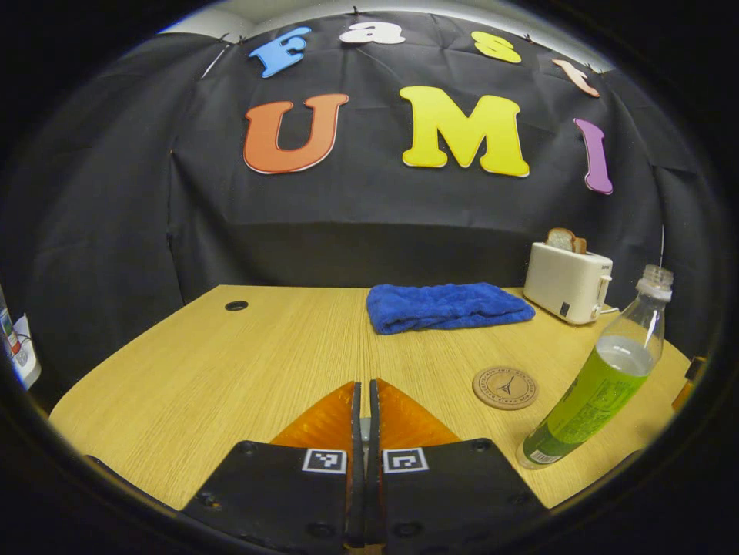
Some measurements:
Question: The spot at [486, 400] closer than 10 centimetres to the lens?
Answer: no

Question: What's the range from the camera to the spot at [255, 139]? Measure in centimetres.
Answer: 50.8 centimetres.

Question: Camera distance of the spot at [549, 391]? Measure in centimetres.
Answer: About 21.3 centimetres from the camera.

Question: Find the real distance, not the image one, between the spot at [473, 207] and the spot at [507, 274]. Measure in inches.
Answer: Around 8.2 inches, point to point.

